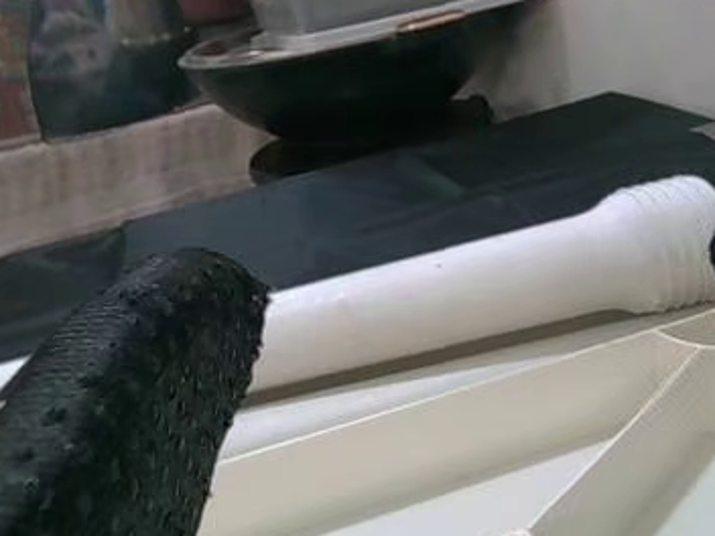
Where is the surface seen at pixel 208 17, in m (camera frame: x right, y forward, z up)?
(-0.203, 1.114, 0.342)

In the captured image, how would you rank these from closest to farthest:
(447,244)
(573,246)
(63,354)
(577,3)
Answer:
(63,354), (573,246), (447,244), (577,3)

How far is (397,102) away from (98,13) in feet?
1.486

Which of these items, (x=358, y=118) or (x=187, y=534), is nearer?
(x=187, y=534)

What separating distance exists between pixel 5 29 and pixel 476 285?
2.950ft

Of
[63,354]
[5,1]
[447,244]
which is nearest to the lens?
[63,354]

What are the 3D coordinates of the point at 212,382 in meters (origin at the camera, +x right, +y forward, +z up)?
(-0.015, 0.091, -0.012)

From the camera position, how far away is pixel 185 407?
3.27 inches

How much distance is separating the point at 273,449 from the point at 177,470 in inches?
6.85

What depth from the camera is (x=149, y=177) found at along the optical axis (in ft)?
3.510

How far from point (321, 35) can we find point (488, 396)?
1.788 ft

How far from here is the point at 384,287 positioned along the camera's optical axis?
309 millimetres

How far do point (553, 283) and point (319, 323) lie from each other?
88 millimetres

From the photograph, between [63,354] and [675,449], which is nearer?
[63,354]

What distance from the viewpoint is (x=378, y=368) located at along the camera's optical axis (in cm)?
31.0

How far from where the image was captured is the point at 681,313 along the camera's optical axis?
29.8 cm

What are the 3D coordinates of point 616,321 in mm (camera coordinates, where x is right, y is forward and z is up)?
(100, 308, -21)

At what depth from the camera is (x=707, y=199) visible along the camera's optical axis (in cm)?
28.7

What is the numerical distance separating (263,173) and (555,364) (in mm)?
597

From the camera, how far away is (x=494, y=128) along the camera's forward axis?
677 mm

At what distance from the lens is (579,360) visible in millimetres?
268

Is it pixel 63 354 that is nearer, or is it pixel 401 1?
pixel 63 354

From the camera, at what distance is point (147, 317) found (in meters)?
0.080
